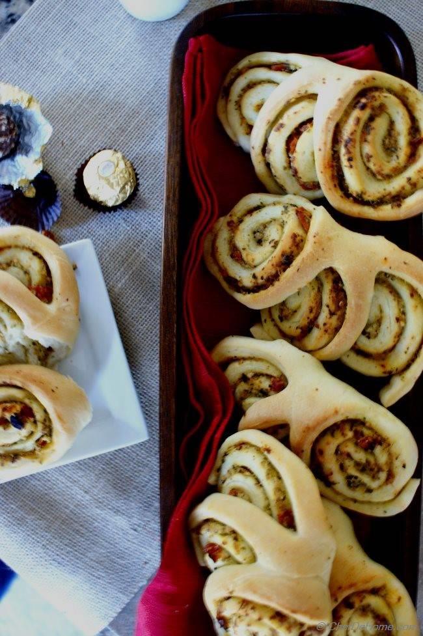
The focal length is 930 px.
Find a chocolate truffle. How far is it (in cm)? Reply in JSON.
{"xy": [109, 178], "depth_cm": 51.9}
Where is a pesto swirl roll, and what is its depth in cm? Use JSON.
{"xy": [331, 429], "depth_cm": 44.1}
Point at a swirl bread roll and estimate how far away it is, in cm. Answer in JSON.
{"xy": [323, 286], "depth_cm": 45.1}
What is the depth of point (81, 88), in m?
0.550
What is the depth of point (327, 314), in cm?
44.8
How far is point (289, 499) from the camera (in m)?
0.420
